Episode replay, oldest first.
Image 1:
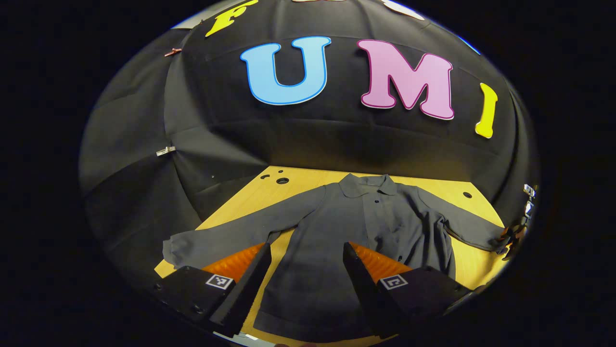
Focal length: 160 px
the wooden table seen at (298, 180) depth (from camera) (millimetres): 609
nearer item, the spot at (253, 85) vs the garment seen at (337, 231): garment seen at (337, 231)
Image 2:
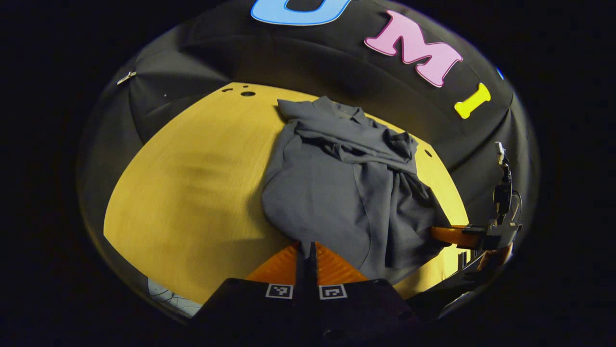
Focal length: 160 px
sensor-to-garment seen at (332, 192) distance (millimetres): 242
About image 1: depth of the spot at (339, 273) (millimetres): 233
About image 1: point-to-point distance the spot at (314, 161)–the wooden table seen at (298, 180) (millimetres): 124
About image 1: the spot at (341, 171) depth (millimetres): 655
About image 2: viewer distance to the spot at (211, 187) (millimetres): 201
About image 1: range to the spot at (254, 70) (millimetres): 406
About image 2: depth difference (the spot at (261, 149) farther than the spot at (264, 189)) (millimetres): 67
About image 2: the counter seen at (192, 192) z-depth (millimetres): 184
